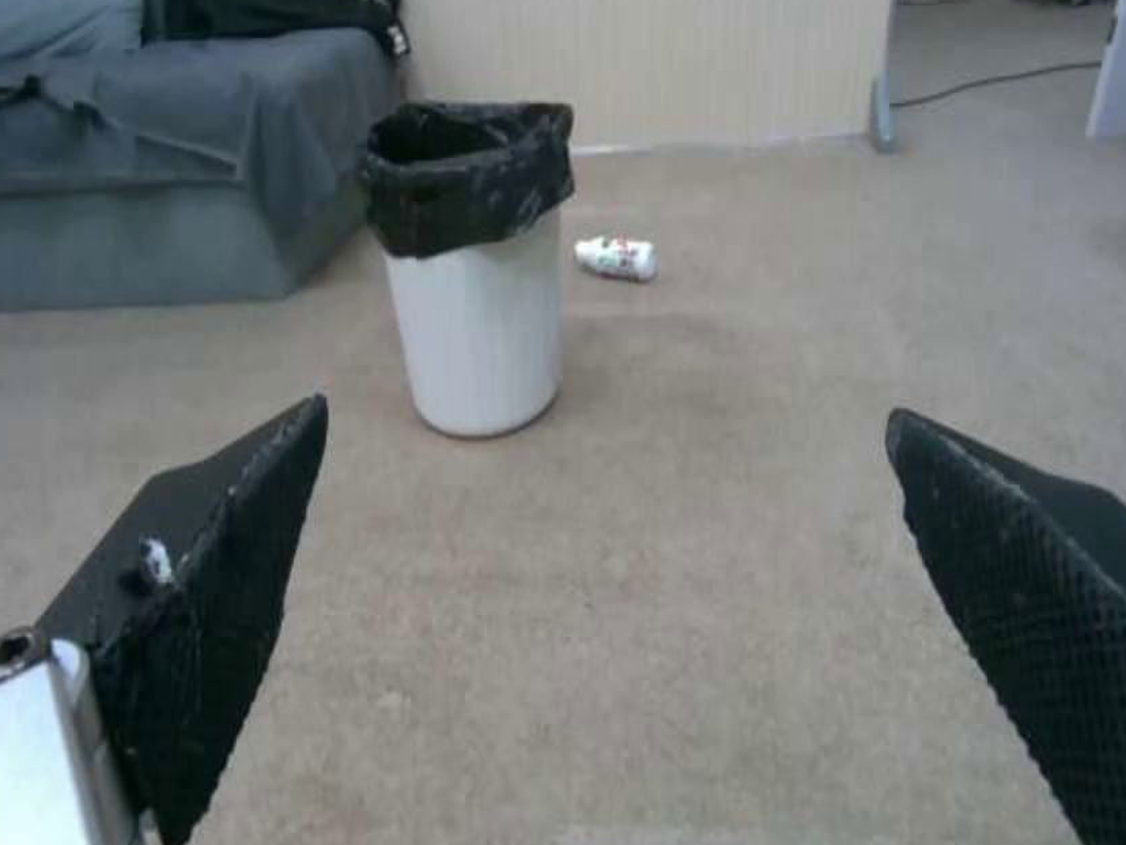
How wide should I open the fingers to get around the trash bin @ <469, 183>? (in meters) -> 0.197 meters.
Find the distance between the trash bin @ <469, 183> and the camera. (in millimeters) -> 672 millimeters.
